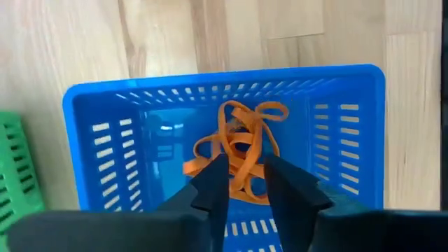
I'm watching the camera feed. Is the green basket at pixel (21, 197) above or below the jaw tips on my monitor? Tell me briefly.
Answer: The green basket at pixel (21, 197) appears below the jaw tips in the photo.
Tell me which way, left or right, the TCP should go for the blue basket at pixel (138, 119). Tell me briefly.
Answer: Left, I think.
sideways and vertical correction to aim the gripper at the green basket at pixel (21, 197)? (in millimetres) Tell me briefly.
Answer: Move 136 mm left and 32 mm down.
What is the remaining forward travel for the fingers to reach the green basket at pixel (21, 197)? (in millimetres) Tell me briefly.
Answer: 19 mm.
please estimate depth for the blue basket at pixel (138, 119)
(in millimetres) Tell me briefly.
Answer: I'd say 157 mm.
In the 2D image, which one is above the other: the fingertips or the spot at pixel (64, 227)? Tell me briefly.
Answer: In the 2D image, the fingertips are above the spot at pixel (64, 227).
